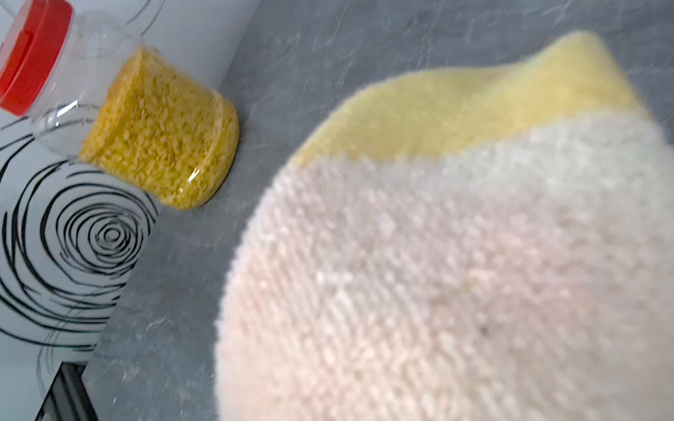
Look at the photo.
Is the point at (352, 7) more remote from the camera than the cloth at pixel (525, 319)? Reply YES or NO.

YES.

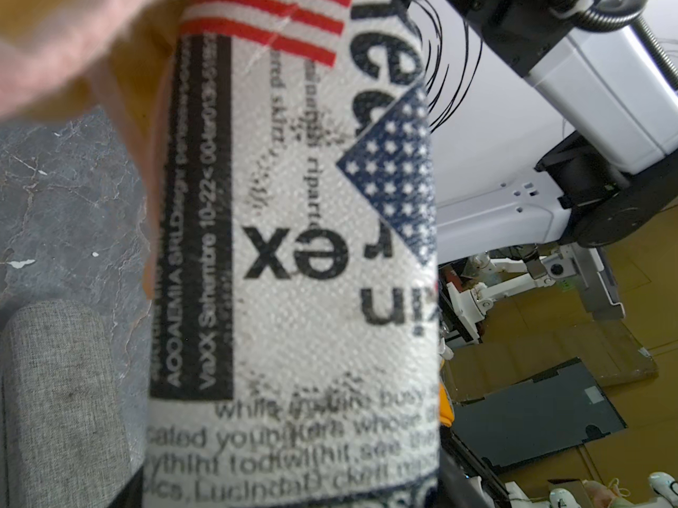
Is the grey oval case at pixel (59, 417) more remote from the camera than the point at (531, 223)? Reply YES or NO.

NO.

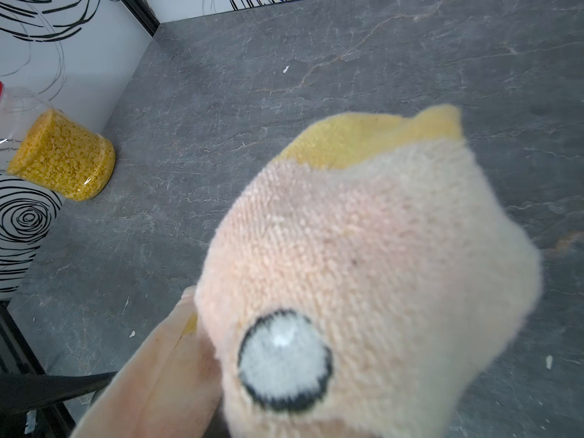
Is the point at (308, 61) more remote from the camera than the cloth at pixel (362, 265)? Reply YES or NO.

YES.

